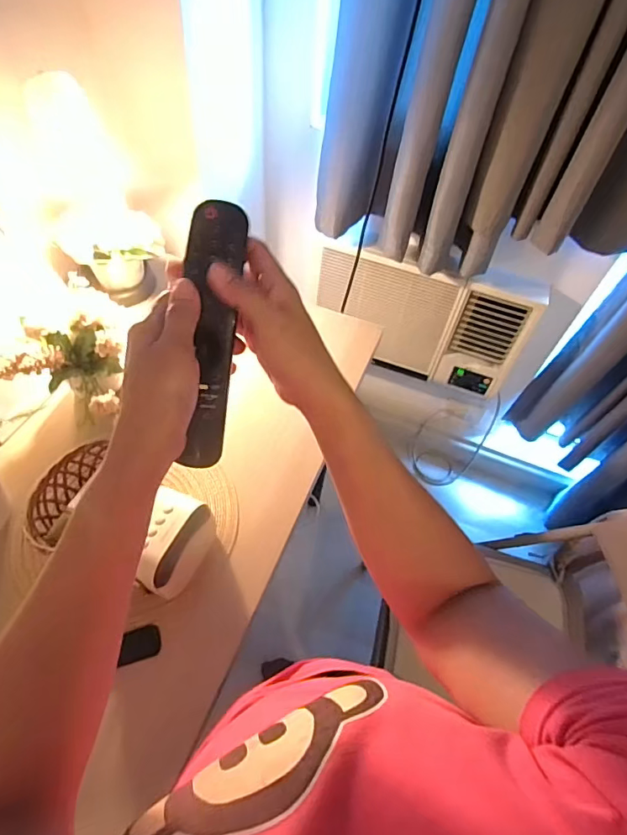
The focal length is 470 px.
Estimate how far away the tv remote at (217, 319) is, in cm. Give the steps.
Opposite edges: (222, 200), (188, 467)
True span ~ 19.0 cm
Span in pixels = sqrt((222 - 188)**2 + (467 - 200)**2) = 269 px
Distance from the camera = focal length * true span / span in pixels = 470 * 19.0 / 269 = 33.2 cm
